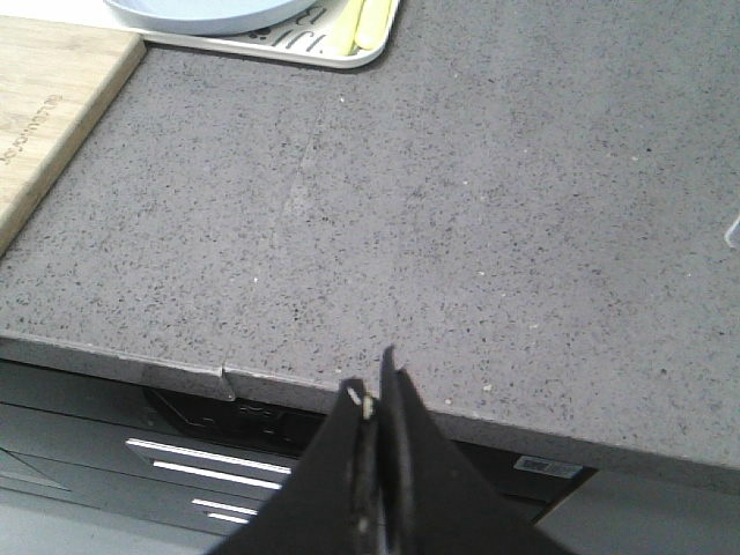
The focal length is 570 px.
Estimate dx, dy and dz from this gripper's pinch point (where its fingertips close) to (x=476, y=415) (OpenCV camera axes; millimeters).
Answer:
(53, 45, 172)

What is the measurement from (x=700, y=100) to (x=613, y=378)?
0.825ft

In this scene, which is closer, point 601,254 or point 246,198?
point 601,254

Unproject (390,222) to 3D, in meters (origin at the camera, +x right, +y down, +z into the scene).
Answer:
(0.015, -0.026, 0.358)

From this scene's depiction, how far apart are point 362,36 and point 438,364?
0.932 ft

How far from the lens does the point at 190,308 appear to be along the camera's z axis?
32.6cm

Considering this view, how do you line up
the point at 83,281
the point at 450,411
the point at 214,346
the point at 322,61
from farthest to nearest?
the point at 322,61 > the point at 83,281 > the point at 214,346 > the point at 450,411

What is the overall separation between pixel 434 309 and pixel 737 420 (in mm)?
160

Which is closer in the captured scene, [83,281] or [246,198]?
[83,281]

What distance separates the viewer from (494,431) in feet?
0.961

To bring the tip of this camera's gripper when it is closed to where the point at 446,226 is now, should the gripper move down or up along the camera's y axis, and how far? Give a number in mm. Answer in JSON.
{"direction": "up", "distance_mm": 56}

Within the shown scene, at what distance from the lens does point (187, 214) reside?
14.35 inches

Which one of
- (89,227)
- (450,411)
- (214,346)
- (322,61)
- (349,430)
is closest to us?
(349,430)

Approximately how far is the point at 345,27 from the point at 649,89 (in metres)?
0.241

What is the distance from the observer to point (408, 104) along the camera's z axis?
1.386 ft

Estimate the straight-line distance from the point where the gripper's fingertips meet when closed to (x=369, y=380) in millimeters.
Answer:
186

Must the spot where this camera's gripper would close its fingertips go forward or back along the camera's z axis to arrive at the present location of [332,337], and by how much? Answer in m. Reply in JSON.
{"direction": "forward", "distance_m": 0.198}

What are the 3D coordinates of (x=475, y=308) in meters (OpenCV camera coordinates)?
(0.062, 0.025, 0.324)

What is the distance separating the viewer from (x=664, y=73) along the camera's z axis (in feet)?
1.456

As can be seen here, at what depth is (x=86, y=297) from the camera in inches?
13.07

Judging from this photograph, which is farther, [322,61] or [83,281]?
[322,61]

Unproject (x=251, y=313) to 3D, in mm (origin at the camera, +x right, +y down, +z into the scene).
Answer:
(-65, 28, 323)

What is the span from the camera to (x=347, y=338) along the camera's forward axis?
0.313m

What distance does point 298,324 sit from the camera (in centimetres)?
31.9

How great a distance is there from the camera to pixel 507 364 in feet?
0.997

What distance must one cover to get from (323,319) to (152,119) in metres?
0.212

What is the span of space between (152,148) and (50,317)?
13.6 centimetres
